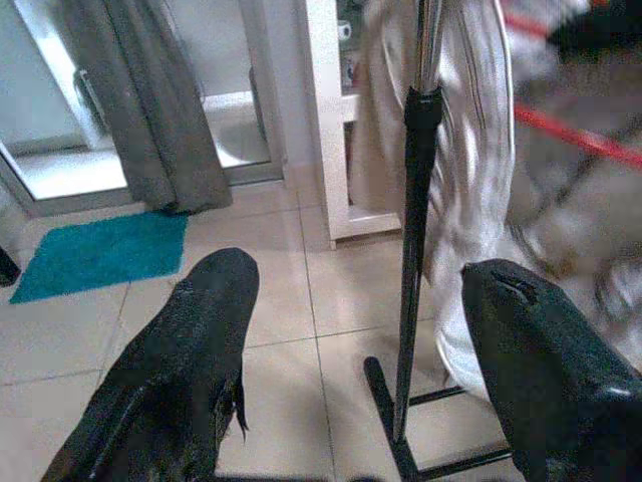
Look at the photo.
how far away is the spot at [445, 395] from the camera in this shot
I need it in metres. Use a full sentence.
By my estimate, the spot at [445, 395] is 0.899 m from the camera.
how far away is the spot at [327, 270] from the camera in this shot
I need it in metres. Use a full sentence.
By my estimate, the spot at [327, 270] is 1.193 m from the camera.
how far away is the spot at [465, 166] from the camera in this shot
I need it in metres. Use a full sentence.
By my estimate, the spot at [465, 166] is 0.343 m from the camera.
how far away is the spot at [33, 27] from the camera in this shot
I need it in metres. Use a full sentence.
By my estimate, the spot at [33, 27] is 1.165 m from the camera.
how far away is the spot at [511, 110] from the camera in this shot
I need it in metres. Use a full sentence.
By my estimate, the spot at [511, 110] is 0.303 m from the camera.
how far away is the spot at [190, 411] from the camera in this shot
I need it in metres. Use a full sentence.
By my estimate, the spot at [190, 411] is 0.063 m from the camera.
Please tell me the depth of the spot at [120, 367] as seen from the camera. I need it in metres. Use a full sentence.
Along the camera's viewing axis, the spot at [120, 367] is 0.062 m out.
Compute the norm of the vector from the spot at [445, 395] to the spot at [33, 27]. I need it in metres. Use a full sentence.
The segment joining the spot at [445, 395] and the spot at [33, 27] has a length of 1.478 m.
